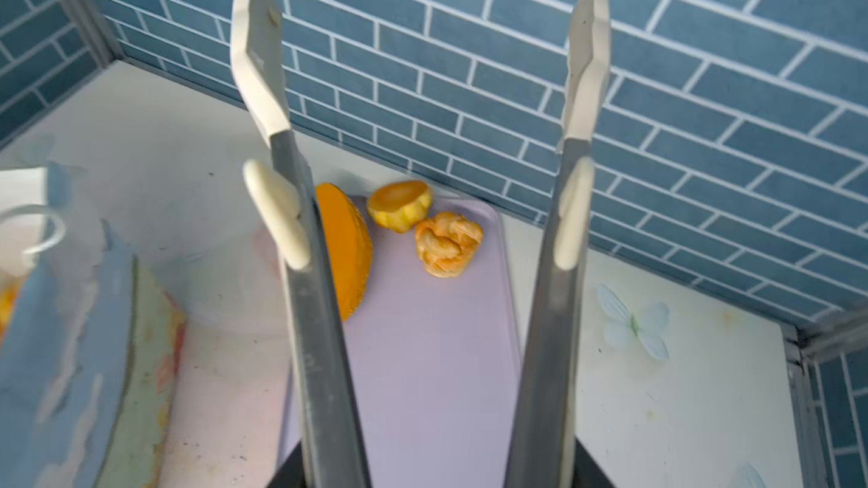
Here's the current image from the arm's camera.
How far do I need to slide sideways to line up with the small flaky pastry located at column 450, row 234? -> 0.032 metres to the right
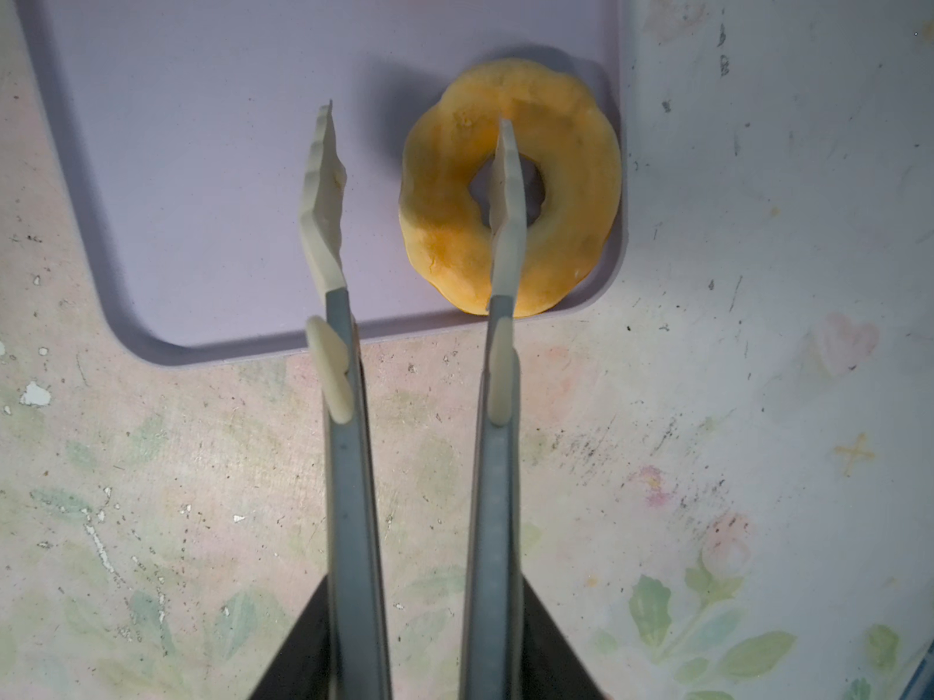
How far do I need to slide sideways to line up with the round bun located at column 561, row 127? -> 0.066 metres to the right
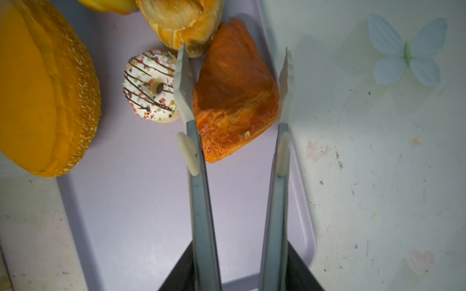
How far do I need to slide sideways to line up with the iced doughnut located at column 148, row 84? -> 0.088 metres to the left
